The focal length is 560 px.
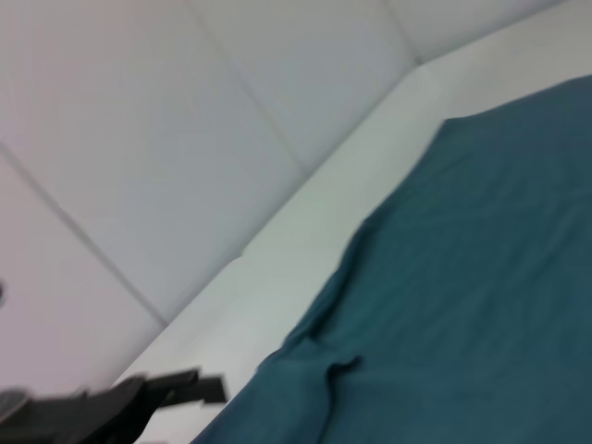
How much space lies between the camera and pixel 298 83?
41.78 inches

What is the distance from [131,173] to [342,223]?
35.4 centimetres

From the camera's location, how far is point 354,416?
0.420 m

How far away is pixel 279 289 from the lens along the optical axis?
71.9 centimetres

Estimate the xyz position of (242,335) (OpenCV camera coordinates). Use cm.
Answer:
(-7.0, 13.4, 67.8)

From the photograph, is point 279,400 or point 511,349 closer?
point 511,349

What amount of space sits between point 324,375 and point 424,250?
0.550ft

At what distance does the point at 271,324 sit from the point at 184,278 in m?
0.323

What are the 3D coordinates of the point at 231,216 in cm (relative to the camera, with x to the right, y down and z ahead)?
(-12.1, -1.3, 97.9)

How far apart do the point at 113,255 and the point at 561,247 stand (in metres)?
0.655

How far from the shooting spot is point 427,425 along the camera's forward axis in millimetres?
369

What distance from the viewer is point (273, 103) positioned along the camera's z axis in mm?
1031

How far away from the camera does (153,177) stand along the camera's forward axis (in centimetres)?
90.3

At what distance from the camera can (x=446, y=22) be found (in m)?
1.117

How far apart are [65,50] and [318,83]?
0.460 m

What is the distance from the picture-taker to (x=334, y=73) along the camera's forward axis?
1.110 meters

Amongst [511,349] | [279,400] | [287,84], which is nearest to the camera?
[511,349]

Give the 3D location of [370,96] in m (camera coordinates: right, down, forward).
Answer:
(0.143, -0.264, 1.162)

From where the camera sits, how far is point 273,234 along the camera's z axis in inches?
36.27

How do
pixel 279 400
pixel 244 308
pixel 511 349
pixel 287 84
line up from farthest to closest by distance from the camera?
1. pixel 287 84
2. pixel 244 308
3. pixel 279 400
4. pixel 511 349

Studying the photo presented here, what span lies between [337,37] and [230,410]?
81.7cm

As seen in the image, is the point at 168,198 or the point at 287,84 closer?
the point at 168,198

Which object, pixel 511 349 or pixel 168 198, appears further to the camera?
pixel 168 198
